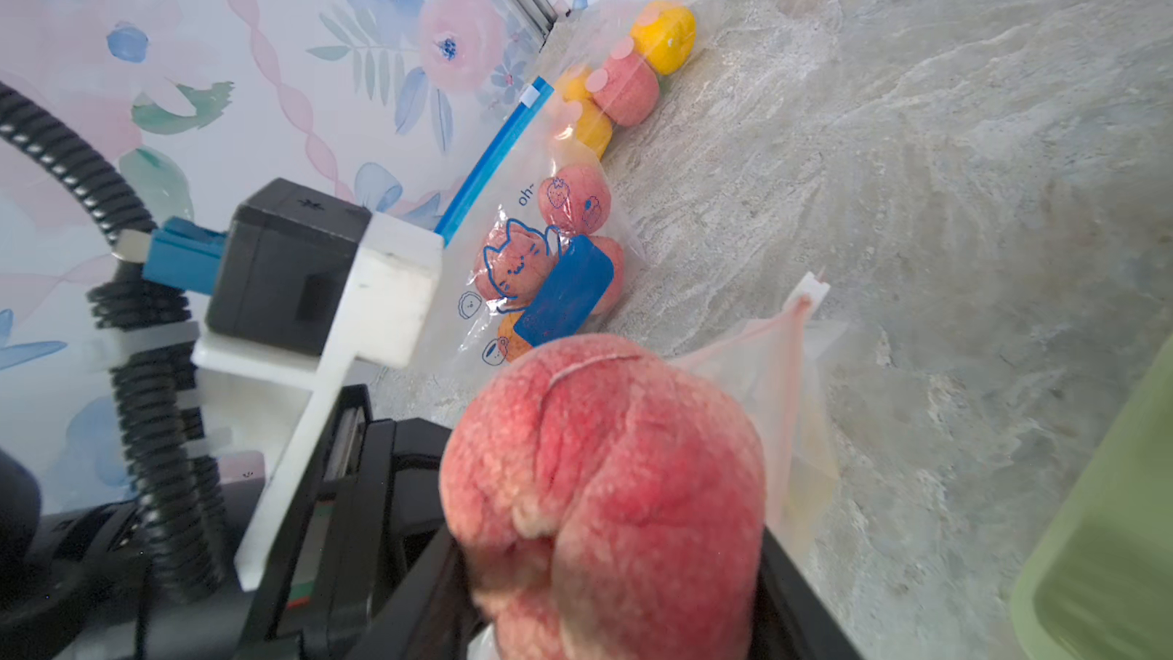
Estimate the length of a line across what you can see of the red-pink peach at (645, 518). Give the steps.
Real span ≈ 5.5 cm
Edges: (446, 518), (764, 518)
Apparent span = 764 − 446 = 318 px
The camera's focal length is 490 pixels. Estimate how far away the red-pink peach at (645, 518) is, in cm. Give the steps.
Distance = focal length × real span / apparent span = 490 × 5.5 / 318 = 8.5 cm
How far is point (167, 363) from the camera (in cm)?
12.0
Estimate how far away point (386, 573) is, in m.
0.127
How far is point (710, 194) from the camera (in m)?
0.429
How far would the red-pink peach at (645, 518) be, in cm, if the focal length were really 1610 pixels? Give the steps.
Distance = focal length × real span / apparent span = 1610 × 5.5 / 318 = 27.8 cm
